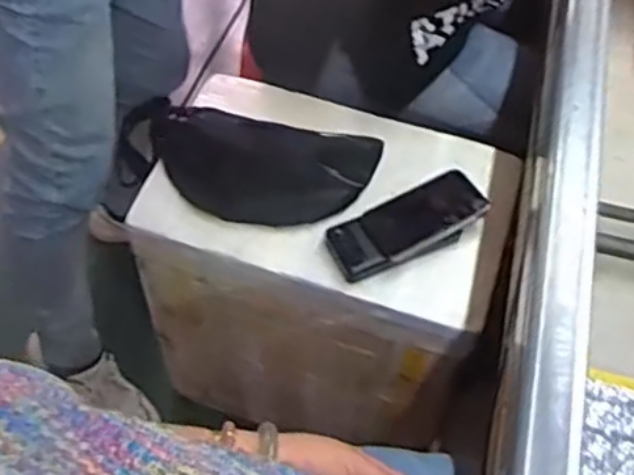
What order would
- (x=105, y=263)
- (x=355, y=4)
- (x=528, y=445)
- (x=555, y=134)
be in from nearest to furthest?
(x=528, y=445), (x=555, y=134), (x=355, y=4), (x=105, y=263)

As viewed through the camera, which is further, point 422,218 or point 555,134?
point 422,218

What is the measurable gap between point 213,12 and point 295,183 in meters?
1.32

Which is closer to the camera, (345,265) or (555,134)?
(555,134)

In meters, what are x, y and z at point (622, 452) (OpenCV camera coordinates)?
(0.270, 0.190, 0.676)

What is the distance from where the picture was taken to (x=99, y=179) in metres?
0.99

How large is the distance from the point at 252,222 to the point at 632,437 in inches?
18.67

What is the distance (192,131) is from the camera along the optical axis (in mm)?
946

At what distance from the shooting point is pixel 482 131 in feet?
3.56

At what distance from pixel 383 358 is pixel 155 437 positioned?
68.4 centimetres

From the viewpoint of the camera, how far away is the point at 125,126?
1.06m

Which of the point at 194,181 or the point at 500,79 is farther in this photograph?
the point at 500,79

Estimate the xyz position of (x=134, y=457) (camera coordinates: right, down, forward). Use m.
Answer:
(-0.071, 0.086, 0.298)

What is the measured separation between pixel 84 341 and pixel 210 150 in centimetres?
45.6

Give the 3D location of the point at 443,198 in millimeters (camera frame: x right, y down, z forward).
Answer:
(152, -47, 921)

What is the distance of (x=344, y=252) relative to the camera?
35.20 inches

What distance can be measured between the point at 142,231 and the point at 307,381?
0.38 meters

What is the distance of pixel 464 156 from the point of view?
3.298ft

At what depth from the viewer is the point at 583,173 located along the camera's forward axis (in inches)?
28.36

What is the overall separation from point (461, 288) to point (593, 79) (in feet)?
0.90

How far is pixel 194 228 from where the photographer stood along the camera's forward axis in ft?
3.06

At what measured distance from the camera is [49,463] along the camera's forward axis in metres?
0.27

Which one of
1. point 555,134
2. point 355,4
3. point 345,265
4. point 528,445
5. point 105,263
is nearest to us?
point 528,445
